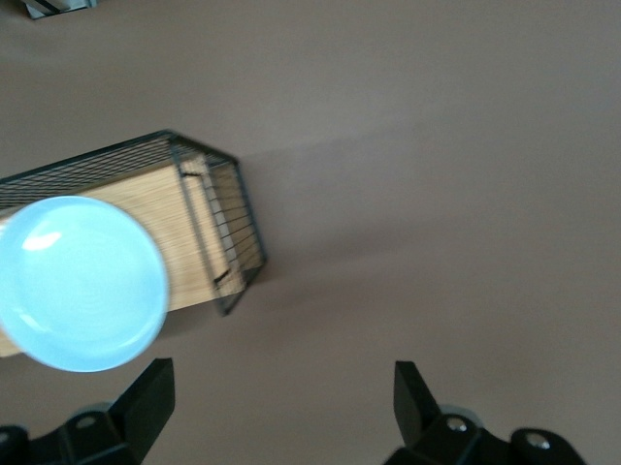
Query: If I'm looking through this camera, how far away is pixel x=306, y=305 in millimeters? Leave out the unit.
Result: 562
Query: Need depth of pixel x=105, y=232 from the camera. Use millimeters. Leave out the unit.
Result: 379
Query: Say the depth of pixel x=493, y=373. Use millimeters. Leave out the unit.
Result: 570
